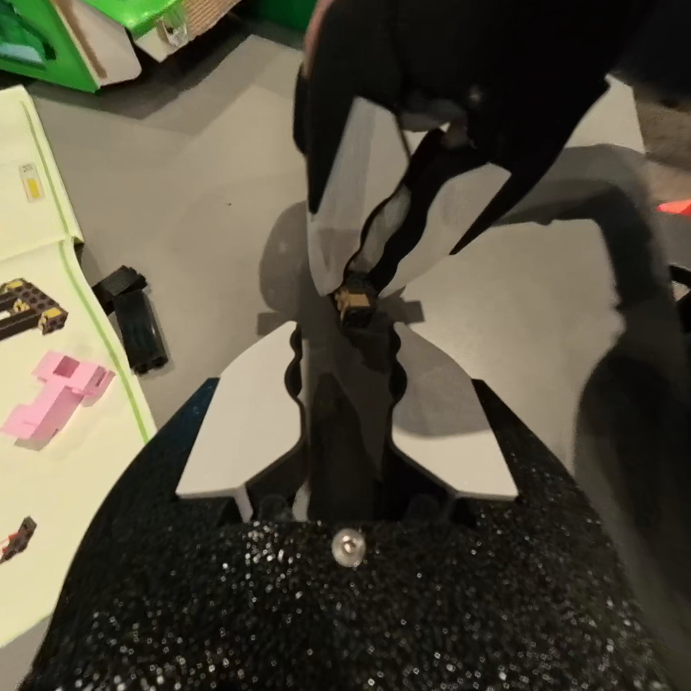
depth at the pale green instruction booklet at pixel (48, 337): 15 centimeters.
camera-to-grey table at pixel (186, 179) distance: 23 centimeters.
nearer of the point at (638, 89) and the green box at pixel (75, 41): The point at (638, 89).
